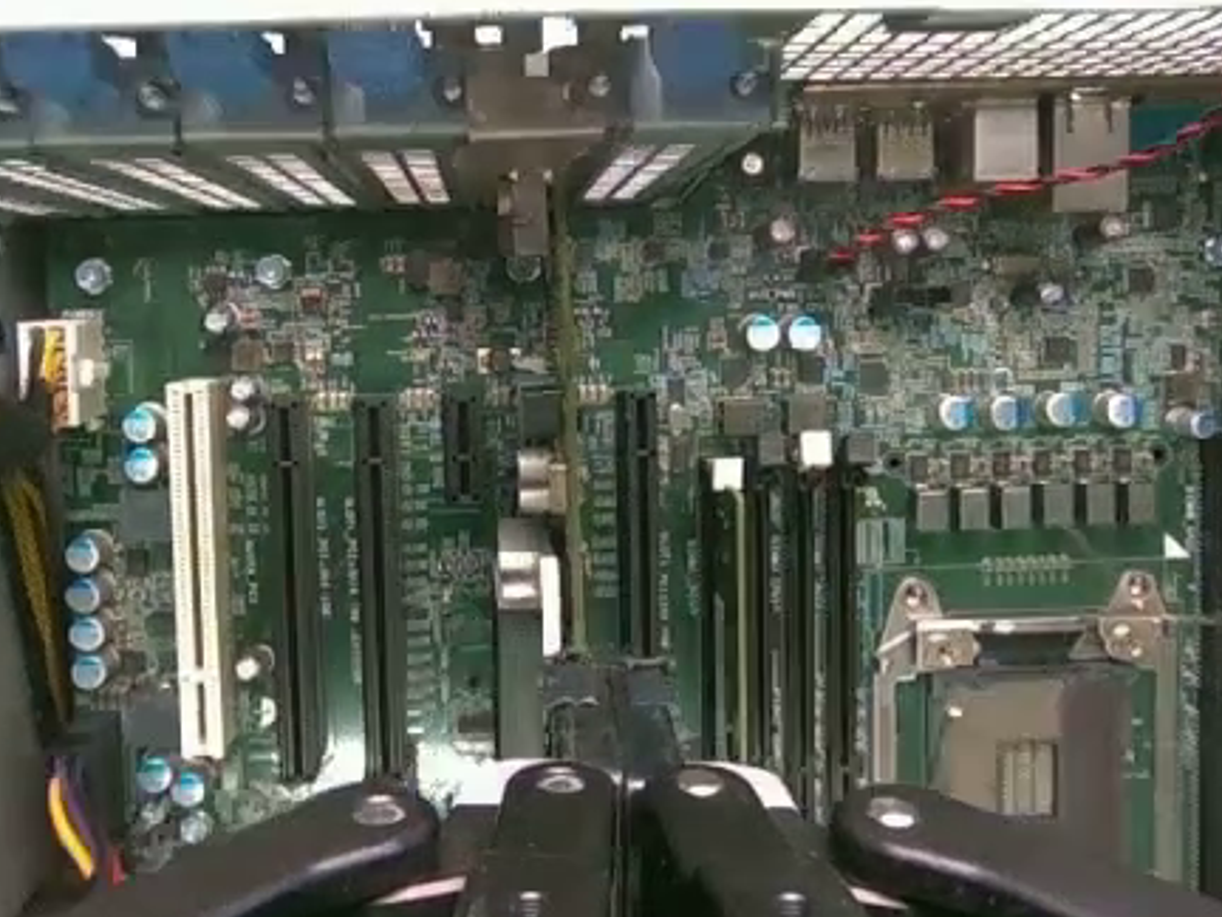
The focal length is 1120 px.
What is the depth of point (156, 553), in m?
0.26
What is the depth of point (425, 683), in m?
0.27
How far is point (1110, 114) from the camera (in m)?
0.24
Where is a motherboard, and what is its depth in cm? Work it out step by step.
Location: (830, 476)
Endpoints: (63, 476), (1200, 489)
Size in the image = sqrt((1200 - 63)**2 + (489 - 476)**2) = 1137 px
Actual size ~ 27.6 cm
Distance = focal length * actual size / size in the image = 1120 * 27.6 / 1137 = 27.2 cm
